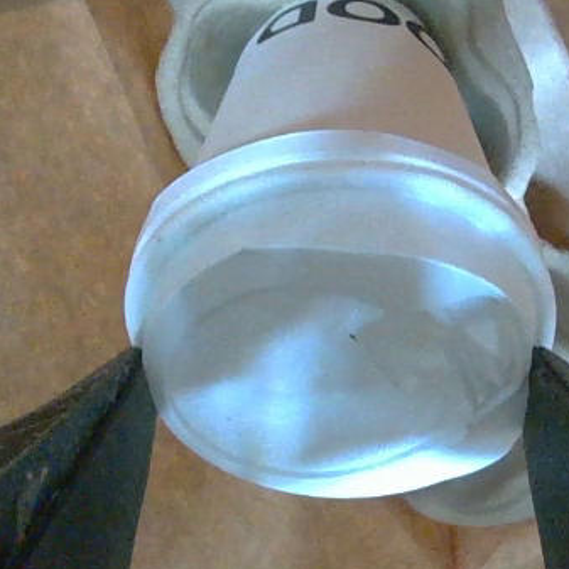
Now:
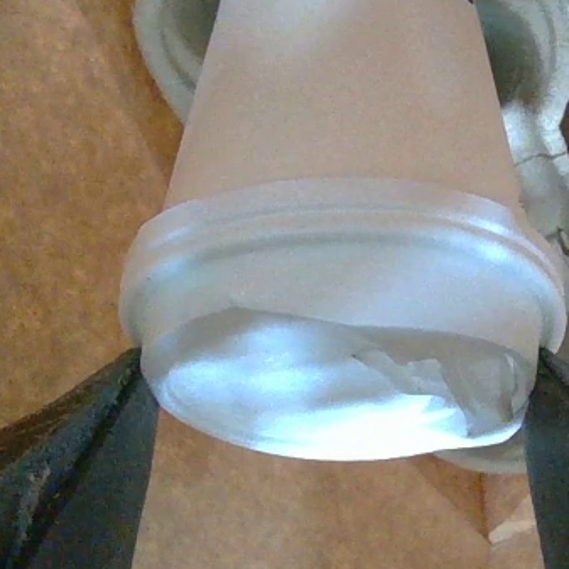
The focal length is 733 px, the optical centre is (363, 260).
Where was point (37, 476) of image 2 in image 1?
on the gripper
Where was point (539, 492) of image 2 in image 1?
on the gripper
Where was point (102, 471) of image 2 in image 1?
on the gripper
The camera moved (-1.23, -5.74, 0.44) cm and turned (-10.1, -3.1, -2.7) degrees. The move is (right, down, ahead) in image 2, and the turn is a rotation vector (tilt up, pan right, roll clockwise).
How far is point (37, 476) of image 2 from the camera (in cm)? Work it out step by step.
Match in image 1: it moves with the camera, so can't triangulate
Depth by eye: about 8.7 cm
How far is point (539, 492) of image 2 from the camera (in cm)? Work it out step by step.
Match in image 1: it moves with the camera, so can't triangulate
Depth by eye: about 12.9 cm
